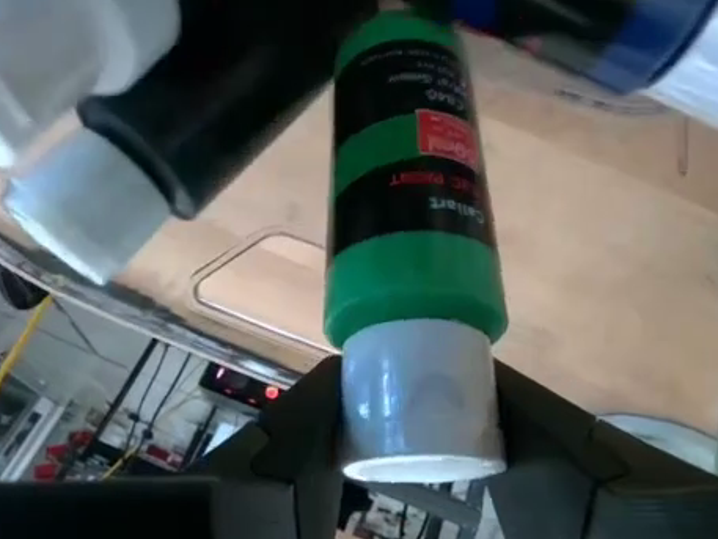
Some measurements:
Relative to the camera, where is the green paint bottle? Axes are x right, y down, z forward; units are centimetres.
(0.9, 0.1, 8.3)
